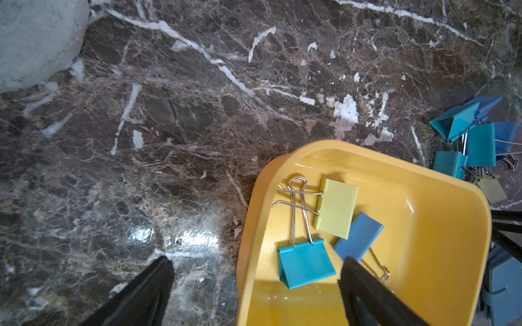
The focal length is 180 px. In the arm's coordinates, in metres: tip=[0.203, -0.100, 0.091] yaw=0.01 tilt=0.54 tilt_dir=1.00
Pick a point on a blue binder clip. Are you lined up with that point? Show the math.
Blue binder clip: at (450, 161)
Going straight down, the gripper lands at: (249, 252)
Gap right in the image ≈ 0.269 m
Gap up in the image ≈ 0.046 m
Image right, in the arm's axes = (cos(yaw), sin(yaw)) = (cos(0.01), sin(0.01)) = (1.000, 0.010)
Image up, in the arm's axes = (-sin(yaw), cos(yaw)) = (-0.010, 1.000)
Move = gap right × image right + gap up × image up = 0.269 × (1.000, 0.010) + 0.046 × (-0.010, 1.000) = (0.269, 0.049) m
Target = tip + move = (0.203, -0.100) + (0.269, 0.049) = (0.472, -0.051) m
Length of the move = √(0.269² + 0.049²) = 0.273 m
Lined up (within 0.02 m)? 0.273 ≥ 0.02, so no
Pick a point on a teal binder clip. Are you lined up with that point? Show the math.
Teal binder clip: at (452, 124)
Going straight down, the gripper lands at: (249, 252)
Gap right in the image ≈ 0.262 m
Gap up in the image ≈ 0.088 m
Image right, in the arm's axes = (cos(yaw), sin(yaw)) = (cos(0.01), sin(0.01)) = (1.000, 0.010)
Image up, in the arm's axes = (-sin(yaw), cos(yaw)) = (-0.010, 1.000)
Move = gap right × image right + gap up × image up = 0.262 × (1.000, 0.010) + 0.088 × (-0.010, 1.000) = (0.261, 0.091) m
Target = tip + move = (0.203, -0.100) + (0.261, 0.091) = (0.464, -0.009) m
Length of the move = √(0.261² + 0.091²) = 0.276 m
Lined up (within 0.02 m)? 0.276 ≥ 0.02, so no
